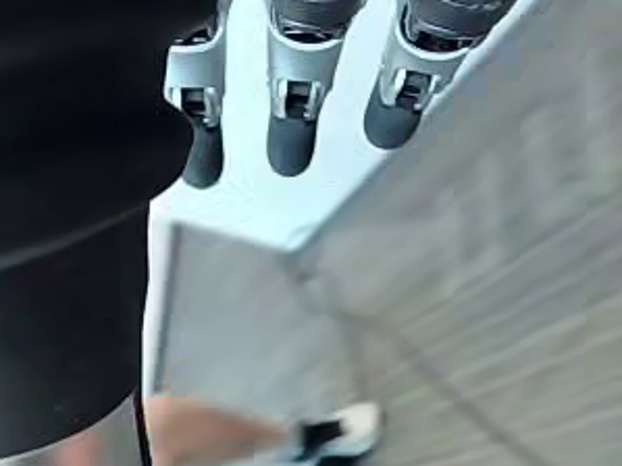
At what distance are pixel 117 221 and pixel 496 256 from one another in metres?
1.21

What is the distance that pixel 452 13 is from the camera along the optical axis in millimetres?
107

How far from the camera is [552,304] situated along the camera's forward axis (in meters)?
1.06

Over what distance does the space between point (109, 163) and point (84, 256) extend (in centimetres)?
1.1

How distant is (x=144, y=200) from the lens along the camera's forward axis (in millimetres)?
67

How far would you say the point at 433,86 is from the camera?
0.15 metres

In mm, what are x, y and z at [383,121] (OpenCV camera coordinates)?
(21, -33, 197)

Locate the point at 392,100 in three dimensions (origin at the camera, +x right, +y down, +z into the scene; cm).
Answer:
(2.0, -3.2, 16.5)

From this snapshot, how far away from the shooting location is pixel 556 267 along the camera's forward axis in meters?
1.08

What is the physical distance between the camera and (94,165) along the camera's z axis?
6.0cm

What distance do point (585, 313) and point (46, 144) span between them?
1049 mm

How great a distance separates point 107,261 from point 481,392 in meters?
1.19

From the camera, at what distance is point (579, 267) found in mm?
1036

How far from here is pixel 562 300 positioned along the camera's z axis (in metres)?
1.05

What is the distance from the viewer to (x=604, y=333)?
96.3cm

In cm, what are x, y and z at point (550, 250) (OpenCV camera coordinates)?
(39.2, 3.4, 109.8)
